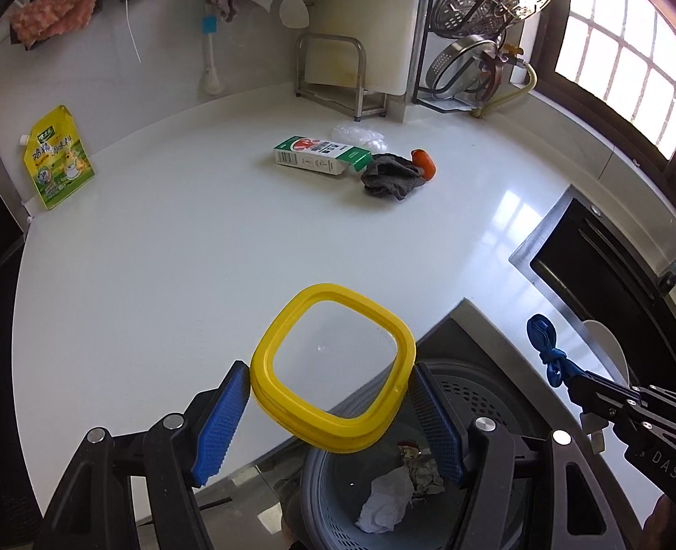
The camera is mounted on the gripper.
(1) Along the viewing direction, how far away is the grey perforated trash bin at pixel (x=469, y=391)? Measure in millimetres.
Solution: The camera is 296 mm from the grey perforated trash bin at pixel (x=469, y=391).
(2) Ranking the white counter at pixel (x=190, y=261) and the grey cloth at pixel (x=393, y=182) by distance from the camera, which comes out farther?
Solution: It's the grey cloth.
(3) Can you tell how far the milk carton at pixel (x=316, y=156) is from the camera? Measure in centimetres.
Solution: It's about 33.6 cm away.
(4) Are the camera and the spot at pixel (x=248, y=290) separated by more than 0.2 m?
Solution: Yes
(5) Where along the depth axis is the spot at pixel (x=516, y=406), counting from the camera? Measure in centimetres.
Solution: It's roughly 24.8 cm from the lens.
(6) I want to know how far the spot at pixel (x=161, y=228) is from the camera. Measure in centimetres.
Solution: 29.0 cm from the camera.
